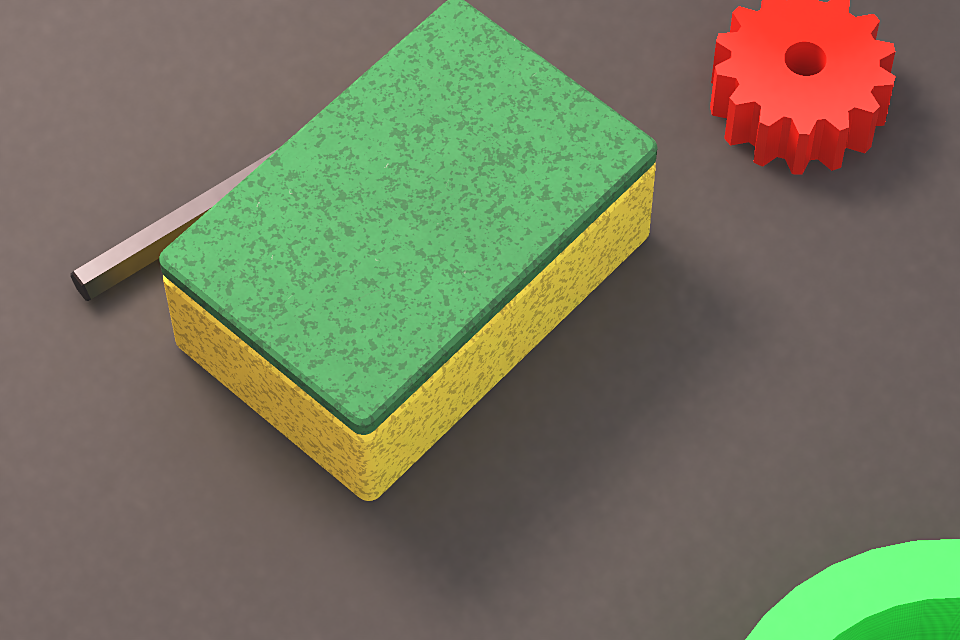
**Question:** how far away is the gear near <802, 81> from the camera in this shot
**Answer:** 615 millimetres

**Question:** Measure how far pixel <473, 521> and the sponge near <410, 245> are from each other.
**Answer:** 60 millimetres

**Question:** Give the depth of the sponge near <410, 245> relative to the camera.
**Answer:** 569 millimetres

**Question:** Estimate depth: pixel <473, 521>.
**Answer:** 578 millimetres

**Question:** So how far away from us is pixel <850, 220> in this picture?
**Answer:** 616 millimetres

**Question:** How far is pixel <219, 90> from where the picture was taken?
**Answer:** 634 millimetres

**Question:** distance from pixel <788, 529> to the gear near <802, 81>?
**Answer:** 105 millimetres

